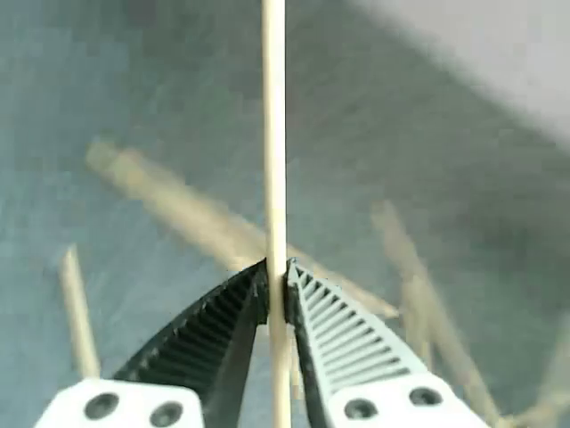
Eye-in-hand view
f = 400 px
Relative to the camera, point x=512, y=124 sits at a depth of 30 centimetres.
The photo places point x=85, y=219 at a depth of 25 centimetres.
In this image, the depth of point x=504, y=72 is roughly 27 centimetres.
